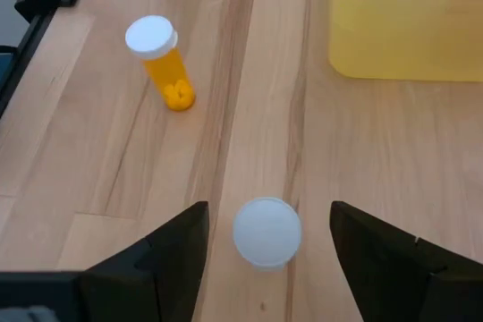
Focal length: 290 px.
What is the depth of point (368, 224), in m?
0.08
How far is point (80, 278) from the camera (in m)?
0.04
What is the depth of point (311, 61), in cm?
21.0
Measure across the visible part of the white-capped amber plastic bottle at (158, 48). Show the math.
Real size ~ 6.2 cm
Opposite edges: (139, 19), (193, 101)
Size in the image = sqrt((193 - 139)**2 + (101 - 19)**2) = 98 px
